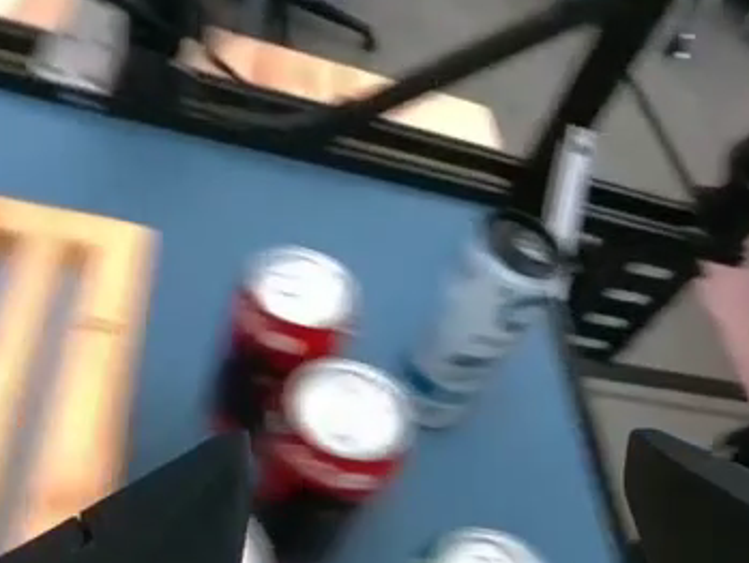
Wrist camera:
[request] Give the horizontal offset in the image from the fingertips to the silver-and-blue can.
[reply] Just about 5.8 cm to the right.
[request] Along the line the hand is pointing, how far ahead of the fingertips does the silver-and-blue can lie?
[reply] Roughly 27.6 cm ahead of the tips.
